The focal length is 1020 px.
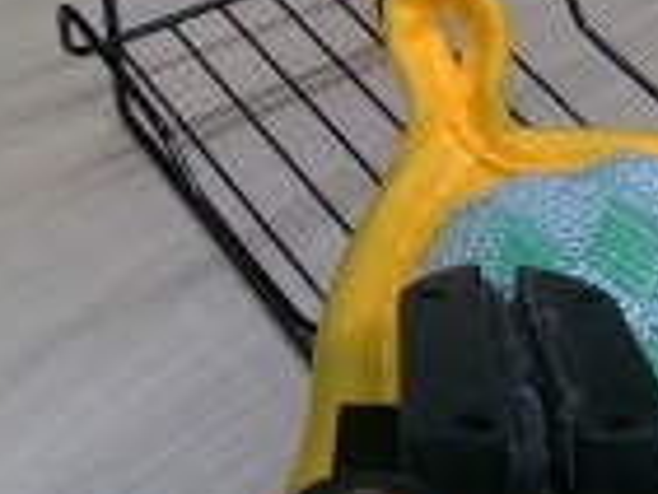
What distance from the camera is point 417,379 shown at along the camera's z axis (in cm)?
8.7

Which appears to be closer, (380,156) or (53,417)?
(53,417)

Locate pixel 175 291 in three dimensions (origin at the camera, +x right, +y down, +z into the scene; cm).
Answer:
(-4.4, 1.3, 29.9)

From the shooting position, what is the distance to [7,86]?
0.343m

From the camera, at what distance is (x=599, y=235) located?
13.9 cm

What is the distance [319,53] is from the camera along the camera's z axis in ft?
1.200

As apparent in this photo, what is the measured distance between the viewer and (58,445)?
267 mm

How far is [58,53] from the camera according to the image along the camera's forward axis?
13.95 inches

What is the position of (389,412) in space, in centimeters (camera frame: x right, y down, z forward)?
(0.6, 1.5, 9.2)

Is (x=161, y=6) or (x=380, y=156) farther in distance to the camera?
(x=161, y=6)

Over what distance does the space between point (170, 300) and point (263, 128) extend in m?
0.072

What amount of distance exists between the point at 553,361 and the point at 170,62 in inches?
11.27

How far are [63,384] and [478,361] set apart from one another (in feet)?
0.681

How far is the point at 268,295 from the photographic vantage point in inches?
11.69

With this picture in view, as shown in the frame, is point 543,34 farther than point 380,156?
Yes

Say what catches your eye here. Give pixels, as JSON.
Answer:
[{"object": "wire rack", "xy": [240, 44]}]

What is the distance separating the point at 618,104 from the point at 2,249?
21.4cm

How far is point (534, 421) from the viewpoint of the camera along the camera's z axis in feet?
0.290
